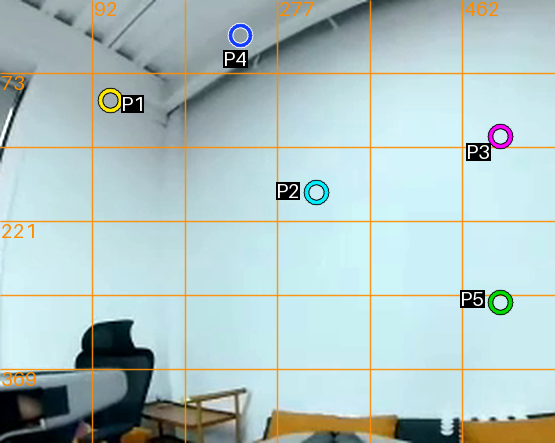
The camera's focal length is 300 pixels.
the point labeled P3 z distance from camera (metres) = 1.01
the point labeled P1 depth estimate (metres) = 2.03
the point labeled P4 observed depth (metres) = 1.96
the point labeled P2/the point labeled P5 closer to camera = point labeled P5
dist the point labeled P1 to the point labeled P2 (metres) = 1.61
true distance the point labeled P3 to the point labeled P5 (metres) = 0.66
